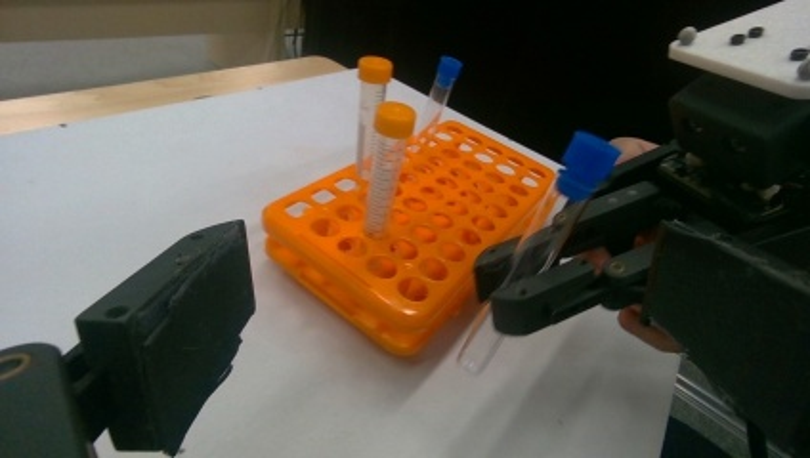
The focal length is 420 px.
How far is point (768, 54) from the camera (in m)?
0.145
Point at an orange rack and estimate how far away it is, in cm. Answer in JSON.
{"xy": [392, 281], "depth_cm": 23.0}
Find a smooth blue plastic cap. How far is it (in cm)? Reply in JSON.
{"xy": [591, 155], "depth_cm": 13.0}
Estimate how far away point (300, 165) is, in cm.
38.5
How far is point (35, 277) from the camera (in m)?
0.238
